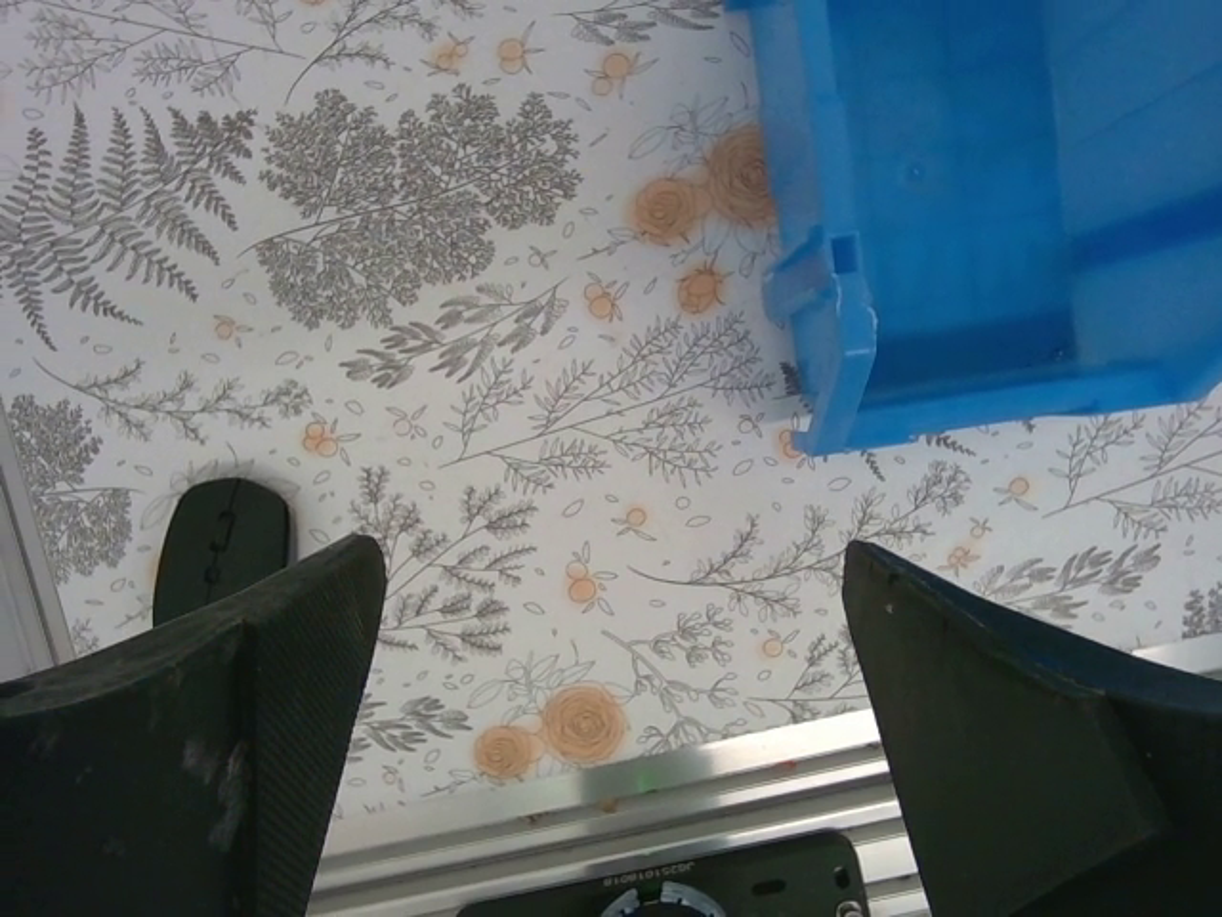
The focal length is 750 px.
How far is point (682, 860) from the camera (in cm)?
36.3
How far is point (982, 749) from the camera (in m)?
0.097
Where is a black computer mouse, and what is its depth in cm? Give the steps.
Pixel: (231, 535)
Edge pixels: (160, 562), (287, 509)
Span in the image = sqrt((287 - 160)**2 + (562 - 509)**2) = 138 px
Real span ~ 6.0 cm
Distance from the camera = focal length * real span / span in the image = 750 * 6.0 / 138 = 32.6 cm
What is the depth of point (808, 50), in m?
0.228
